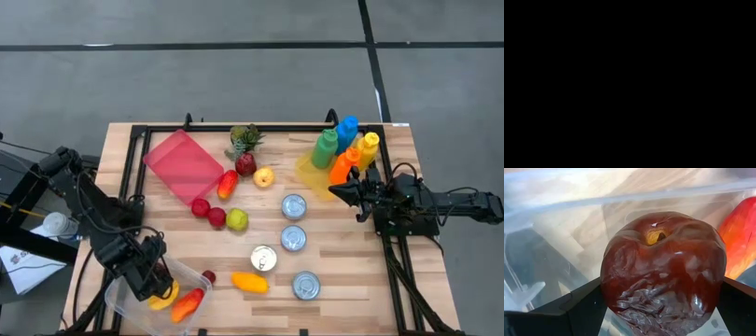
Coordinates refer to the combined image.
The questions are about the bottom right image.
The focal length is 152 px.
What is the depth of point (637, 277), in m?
0.07
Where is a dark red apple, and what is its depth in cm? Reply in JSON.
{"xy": [663, 270], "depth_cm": 7.1}
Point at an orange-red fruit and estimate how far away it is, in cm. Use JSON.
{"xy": [748, 234], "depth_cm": 17.7}
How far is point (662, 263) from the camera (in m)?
0.07
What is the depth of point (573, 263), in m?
0.22
